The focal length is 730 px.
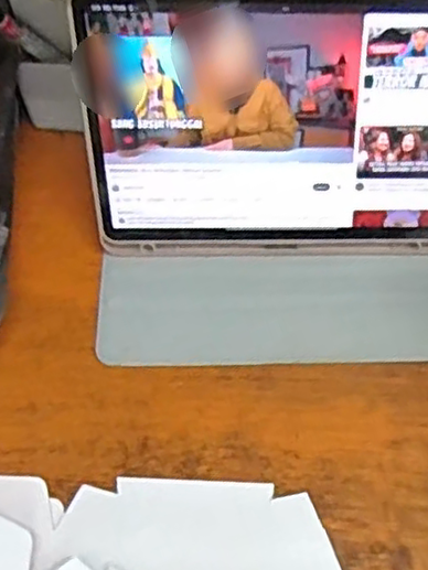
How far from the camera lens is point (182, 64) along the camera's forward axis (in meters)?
0.52

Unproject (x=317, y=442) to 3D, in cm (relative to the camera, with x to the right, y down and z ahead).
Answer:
(7.3, 11.2, 50.6)

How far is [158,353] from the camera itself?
541mm

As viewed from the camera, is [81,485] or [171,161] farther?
[171,161]

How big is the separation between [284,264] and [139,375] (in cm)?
13.8

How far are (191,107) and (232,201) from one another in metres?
0.08

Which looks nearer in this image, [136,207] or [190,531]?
[190,531]

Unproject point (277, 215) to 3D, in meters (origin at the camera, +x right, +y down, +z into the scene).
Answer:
(0.050, -0.053, 0.568)

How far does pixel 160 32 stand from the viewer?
1.657 feet

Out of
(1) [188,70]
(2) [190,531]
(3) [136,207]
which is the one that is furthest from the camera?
(3) [136,207]

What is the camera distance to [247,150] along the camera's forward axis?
0.54 meters

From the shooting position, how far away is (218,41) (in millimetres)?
504

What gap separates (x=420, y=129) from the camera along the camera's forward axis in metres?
0.53

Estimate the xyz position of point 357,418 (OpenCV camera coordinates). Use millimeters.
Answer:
(104, 97, 515)

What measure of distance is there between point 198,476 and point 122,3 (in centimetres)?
31.8

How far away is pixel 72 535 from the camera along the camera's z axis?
1.544 feet

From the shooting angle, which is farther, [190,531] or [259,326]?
[259,326]

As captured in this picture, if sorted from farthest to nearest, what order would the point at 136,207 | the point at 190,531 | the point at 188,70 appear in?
the point at 136,207 > the point at 188,70 > the point at 190,531

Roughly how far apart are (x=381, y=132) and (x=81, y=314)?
0.26m

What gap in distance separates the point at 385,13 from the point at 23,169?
0.32 m

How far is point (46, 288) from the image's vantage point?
1.912 ft

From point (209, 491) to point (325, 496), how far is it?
0.08 meters

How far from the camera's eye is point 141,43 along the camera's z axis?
0.51 meters
